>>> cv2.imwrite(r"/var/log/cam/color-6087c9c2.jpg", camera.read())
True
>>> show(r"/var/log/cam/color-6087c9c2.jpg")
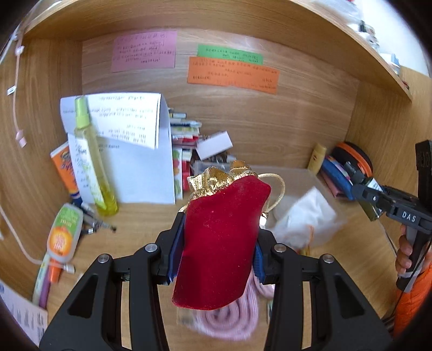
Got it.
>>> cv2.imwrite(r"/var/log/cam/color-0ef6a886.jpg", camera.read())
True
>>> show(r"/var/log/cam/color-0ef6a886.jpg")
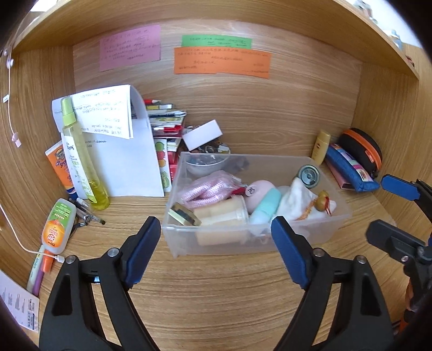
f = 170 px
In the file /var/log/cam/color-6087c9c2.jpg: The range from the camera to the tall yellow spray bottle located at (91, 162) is 19.8 centimeters.
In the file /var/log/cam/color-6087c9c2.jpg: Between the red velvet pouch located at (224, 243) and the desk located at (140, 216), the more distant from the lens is the desk.
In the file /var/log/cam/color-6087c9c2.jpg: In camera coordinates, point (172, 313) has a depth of 14.7 centimeters.
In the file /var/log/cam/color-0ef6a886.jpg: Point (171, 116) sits 26.8 centimeters from the camera.
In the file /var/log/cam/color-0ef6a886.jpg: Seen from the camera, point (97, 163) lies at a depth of 25.3 centimeters.
